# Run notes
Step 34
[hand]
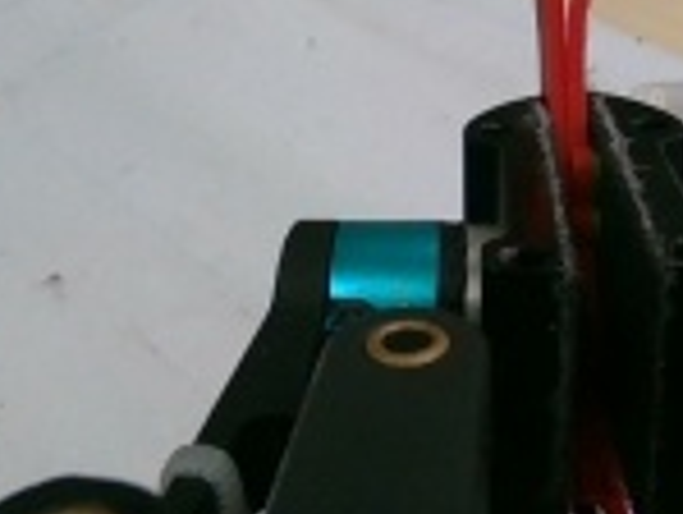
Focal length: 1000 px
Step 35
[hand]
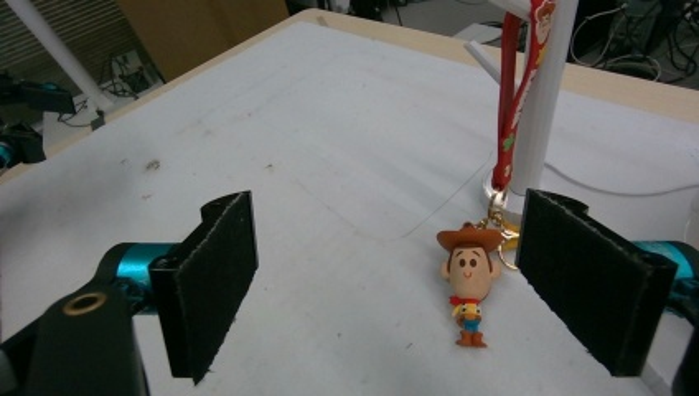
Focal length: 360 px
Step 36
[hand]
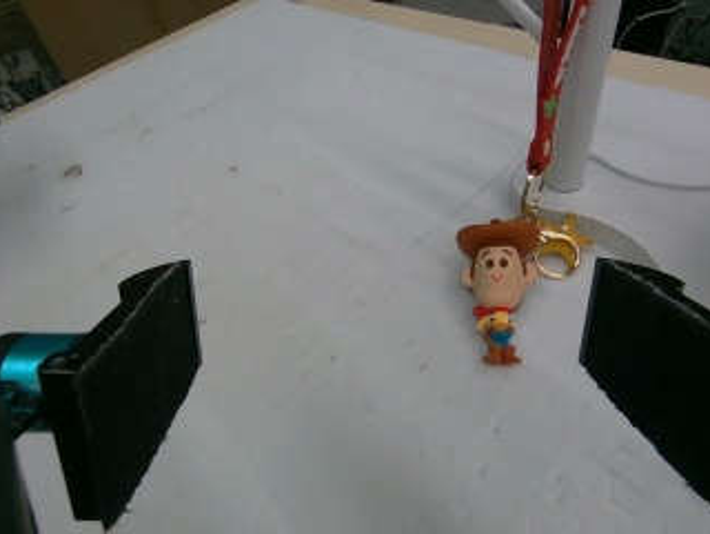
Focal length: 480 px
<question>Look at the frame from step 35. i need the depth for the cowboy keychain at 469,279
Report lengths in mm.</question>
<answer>210 millimeters</answer>
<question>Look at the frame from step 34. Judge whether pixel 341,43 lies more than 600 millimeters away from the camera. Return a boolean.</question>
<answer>false</answer>
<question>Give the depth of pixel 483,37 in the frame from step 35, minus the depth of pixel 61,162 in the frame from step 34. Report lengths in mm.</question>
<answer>1068 millimeters</answer>
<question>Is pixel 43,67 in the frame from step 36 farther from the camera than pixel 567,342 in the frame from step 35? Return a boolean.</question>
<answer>true</answer>
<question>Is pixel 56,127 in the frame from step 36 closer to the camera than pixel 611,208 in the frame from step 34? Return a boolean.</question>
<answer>false</answer>
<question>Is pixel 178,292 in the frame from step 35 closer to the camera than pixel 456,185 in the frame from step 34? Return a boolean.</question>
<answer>true</answer>
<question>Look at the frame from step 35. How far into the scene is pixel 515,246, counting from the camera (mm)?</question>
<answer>235 millimeters</answer>
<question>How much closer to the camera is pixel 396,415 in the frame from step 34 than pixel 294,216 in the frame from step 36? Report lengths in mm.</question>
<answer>250 millimeters</answer>
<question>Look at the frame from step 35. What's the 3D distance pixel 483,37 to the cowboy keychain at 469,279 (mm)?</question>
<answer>1546 millimeters</answer>
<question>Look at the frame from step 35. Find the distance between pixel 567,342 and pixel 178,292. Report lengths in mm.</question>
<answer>209 millimeters</answer>
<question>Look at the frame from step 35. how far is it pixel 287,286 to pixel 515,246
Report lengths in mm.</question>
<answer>159 millimeters</answer>
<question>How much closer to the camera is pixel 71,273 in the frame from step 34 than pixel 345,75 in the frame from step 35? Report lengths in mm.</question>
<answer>71 millimeters</answer>
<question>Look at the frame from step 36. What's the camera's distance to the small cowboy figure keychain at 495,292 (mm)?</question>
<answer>227 millimeters</answer>
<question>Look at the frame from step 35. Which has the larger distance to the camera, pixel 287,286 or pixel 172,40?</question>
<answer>pixel 172,40</answer>
